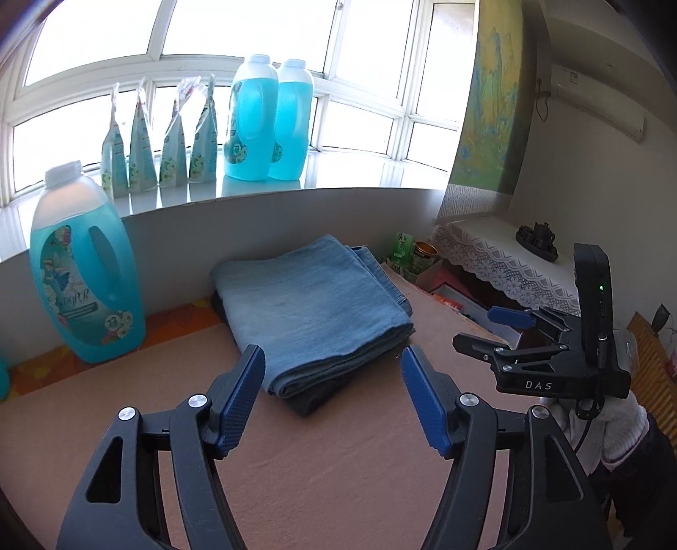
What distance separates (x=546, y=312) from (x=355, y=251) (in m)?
0.345

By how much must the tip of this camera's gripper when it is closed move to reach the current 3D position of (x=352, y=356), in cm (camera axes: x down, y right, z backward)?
(5.8, 1.8, -18.5)

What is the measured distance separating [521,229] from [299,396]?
3.697 feet

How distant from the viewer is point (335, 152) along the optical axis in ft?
4.546

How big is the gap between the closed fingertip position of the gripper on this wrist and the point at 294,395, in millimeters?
186

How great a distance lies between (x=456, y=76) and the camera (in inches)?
47.94

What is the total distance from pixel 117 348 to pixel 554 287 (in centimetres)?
111.4

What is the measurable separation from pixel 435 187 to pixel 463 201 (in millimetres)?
206

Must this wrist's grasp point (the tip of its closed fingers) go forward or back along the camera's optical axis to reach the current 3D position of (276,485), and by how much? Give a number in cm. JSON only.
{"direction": "forward", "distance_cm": 6.7}

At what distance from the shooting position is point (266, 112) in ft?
1.390

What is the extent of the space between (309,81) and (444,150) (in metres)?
1.389

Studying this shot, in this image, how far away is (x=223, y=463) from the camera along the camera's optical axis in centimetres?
20.5

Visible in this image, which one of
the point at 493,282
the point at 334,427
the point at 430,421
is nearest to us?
the point at 430,421

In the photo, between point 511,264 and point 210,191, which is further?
point 511,264

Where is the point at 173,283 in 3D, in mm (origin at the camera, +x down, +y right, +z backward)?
(3, -277, -381)

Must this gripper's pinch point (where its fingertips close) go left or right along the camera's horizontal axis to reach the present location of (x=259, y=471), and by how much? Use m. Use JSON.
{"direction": "left", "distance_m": 0.080}

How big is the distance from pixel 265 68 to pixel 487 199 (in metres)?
1.212

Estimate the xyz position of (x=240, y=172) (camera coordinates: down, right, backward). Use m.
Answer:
(-0.226, -0.200, -0.485)

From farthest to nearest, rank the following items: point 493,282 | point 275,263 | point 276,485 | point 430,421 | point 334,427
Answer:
point 493,282 > point 275,263 > point 334,427 > point 276,485 > point 430,421

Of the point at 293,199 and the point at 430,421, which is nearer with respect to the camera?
the point at 430,421

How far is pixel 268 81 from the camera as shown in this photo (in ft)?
1.295

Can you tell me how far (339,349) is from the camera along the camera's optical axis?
31.3 centimetres

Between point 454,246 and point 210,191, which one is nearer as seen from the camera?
point 210,191

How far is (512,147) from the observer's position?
3.828 ft

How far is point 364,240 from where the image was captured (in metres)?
0.677

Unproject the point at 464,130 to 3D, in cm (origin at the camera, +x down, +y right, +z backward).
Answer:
(-48.4, 40.8, -66.9)

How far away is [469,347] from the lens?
7.48 inches
